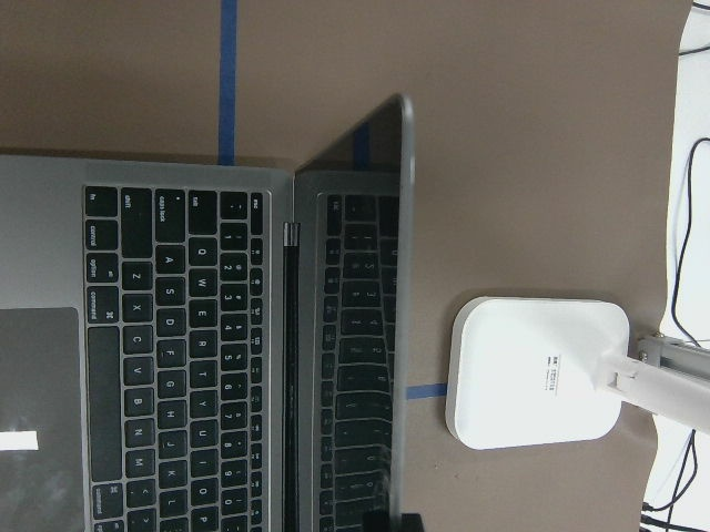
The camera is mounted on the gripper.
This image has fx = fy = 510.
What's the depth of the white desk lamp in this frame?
It's 41.1cm away.

